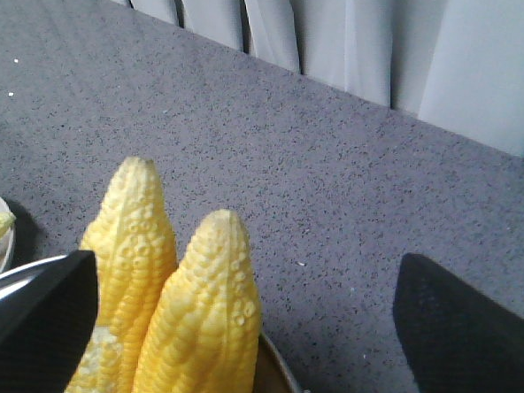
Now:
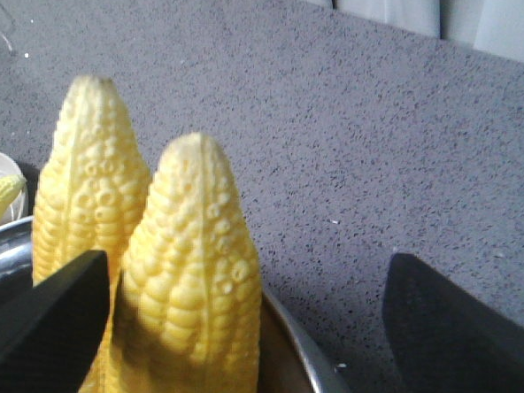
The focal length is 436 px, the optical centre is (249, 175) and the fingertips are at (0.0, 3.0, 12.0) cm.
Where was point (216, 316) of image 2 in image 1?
[232, 342]
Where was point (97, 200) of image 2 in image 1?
[136, 251]
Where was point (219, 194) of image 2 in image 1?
[239, 253]
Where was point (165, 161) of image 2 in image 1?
[203, 229]
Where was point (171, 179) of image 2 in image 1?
[208, 242]
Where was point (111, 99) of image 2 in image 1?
[152, 176]
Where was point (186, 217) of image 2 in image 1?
[216, 269]
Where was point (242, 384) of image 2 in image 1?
out of view
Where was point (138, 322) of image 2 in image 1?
[174, 345]
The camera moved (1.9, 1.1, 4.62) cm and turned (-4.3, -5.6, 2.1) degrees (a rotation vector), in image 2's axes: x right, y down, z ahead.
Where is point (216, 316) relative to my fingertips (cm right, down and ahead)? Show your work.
In image 1: (232, 342)
Lens distortion: small
With the camera's turn undone = (232, 342) rotated by (4.3, 5.6, -2.1) degrees = (280, 305)
Disparity in x = 280 − 216 = 64 px
Pixels from centre = 280 − 249 = 31 px
Depth = (focal length × move right − pixels from centre × move ahead) ÷ disparity = (436 × 1.9 − 31 × 4.62) ÷ 64 = (828.4 − 143.22) ÷ 64 = 685.18 ÷ 64 = 10.7 cm
Right of the camera = (x − centre x) × depth ÷ focal length = (216 − 249) × 10.7 ÷ 436 = -0.8 cm
Down from the camera = (y − centre y) × depth ÷ focal length = (316 − 175) × 10.7 ÷ 436 = 3.5 cm
From the fingertips = (right, down, depth) − fingertips = (-0.8, 3.5, 10.7) − (0.0, 3.0, 12.0) = (-0.8, 0.5, -1.3) cm
If I closed now, would that point be between the fingertips? yes
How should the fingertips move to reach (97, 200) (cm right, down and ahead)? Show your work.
In image 1: (136, 251)
Lens distortion: small
With the camera's turn undone = (136, 251) rotated by (4.3, 5.6, -2.1) degrees = (184, 220)
Disparity in x = 184 − 97 = 87 px
Pixels from centre = 184 − 249 = -65 px
Depth = (focal length × move right − pixels from centre × move ahead) ÷ disparity = (436 × 1.9 − (-65) × 4.62) ÷ 87 = (828.4 − (-300.3)) ÷ 87 = 1128.7 ÷ 87 = 13.0 cm
Right of the camera = (x − centre x) × depth ÷ focal length = (97 − 249) × 13.0 ÷ 436 = -4.5 cm
Down from the camera = (y − centre y) × depth ÷ focal length = (200 − 175) × 13.0 ÷ 436 = 0.7 cm
From the fingertips = (right, down, depth) − fingertips = (-4.5, 0.7, 13.0) − (0.0, 3.0, 12.0) = (-4.5, -2.3, 1.0) cm
If I closed now, would that point be between the fingertips? no
